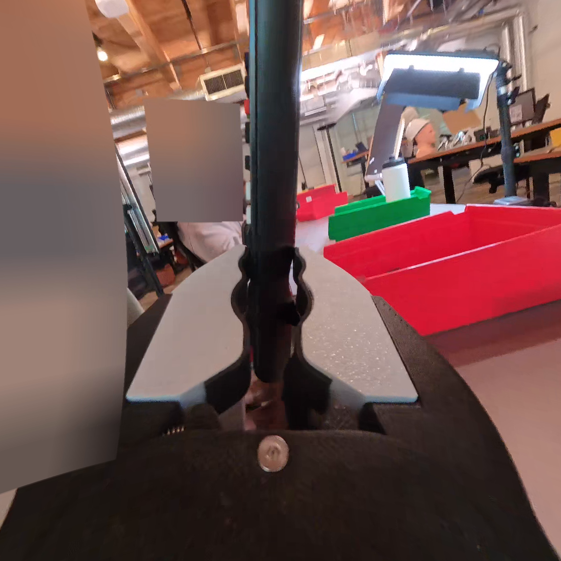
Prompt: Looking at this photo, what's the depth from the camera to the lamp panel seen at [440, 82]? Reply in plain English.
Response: It's 70.2 centimetres away.

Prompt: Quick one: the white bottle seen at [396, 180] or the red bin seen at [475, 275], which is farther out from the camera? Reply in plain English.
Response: The white bottle is more distant.

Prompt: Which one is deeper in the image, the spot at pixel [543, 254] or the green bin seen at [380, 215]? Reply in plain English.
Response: That would be the green bin seen at [380, 215].

